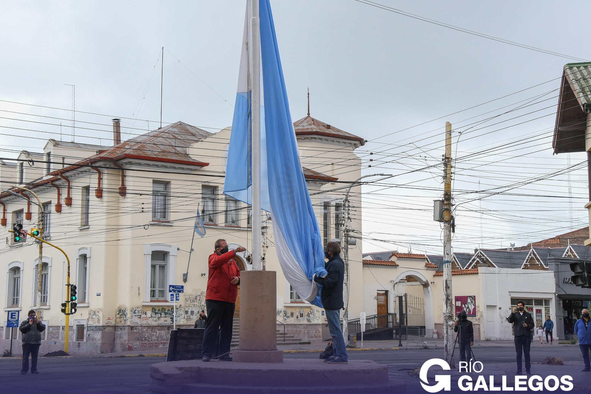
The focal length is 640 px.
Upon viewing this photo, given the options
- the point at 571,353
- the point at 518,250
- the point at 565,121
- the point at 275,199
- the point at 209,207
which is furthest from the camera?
the point at 518,250

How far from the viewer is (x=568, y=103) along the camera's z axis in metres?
19.8

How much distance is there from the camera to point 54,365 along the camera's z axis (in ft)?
71.3

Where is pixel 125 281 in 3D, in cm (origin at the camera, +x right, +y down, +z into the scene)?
(-835, 415, 3121)

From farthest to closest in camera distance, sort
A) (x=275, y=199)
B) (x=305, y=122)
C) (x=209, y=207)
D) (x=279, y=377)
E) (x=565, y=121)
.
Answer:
1. (x=305, y=122)
2. (x=209, y=207)
3. (x=565, y=121)
4. (x=275, y=199)
5. (x=279, y=377)

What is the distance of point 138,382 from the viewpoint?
12067 mm

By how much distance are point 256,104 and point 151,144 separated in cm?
2373

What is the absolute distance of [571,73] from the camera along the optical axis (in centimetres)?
1928

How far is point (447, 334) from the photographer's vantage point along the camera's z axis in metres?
20.0

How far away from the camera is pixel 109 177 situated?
31950 millimetres

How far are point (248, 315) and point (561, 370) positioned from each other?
11689 mm

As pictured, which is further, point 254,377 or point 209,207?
point 209,207

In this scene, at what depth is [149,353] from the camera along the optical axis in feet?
92.8

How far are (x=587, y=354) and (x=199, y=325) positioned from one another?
12720 mm

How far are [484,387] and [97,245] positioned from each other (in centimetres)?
2343

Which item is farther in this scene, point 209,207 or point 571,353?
point 209,207

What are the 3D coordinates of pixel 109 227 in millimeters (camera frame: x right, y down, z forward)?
(-9319, 1531, 31756)

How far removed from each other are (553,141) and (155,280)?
20.0 meters

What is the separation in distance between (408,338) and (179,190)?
19989 mm

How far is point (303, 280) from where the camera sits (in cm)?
1018

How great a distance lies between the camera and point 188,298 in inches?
1281

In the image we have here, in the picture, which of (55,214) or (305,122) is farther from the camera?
(305,122)

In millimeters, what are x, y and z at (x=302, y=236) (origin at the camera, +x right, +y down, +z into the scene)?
(110, 655, 10436)
